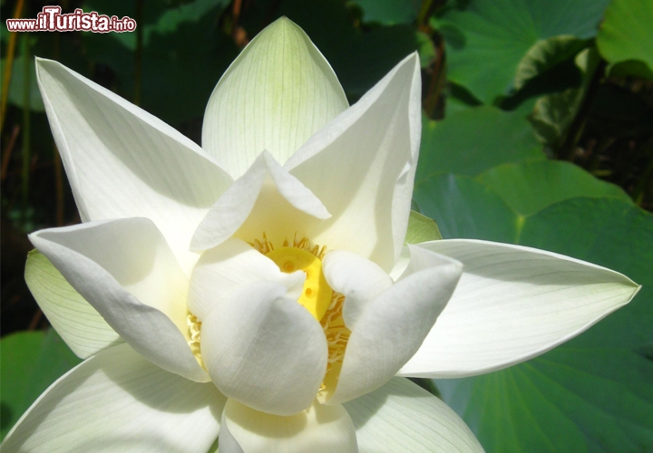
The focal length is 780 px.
1. Find the distance between the outer white petal at <512, 306> and the camera.
[1] 3.0 in
[2] 10.7 in
[3] 5.7 in
[4] 20.3 in
2
2. Depth estimate for the yellow seed pod, please.
[1] 5.6 in
[2] 11.3 in
[3] 3.9 in
[4] 7.9 in
2
3. Estimate the camera's range to the spot at pixel <248, 130>.
[1] 11.9 in
[2] 25.6 in
1
4. what depth is the spot at pixel <189, 206> at
[1] 11.3 in
[2] 21.7 in
1
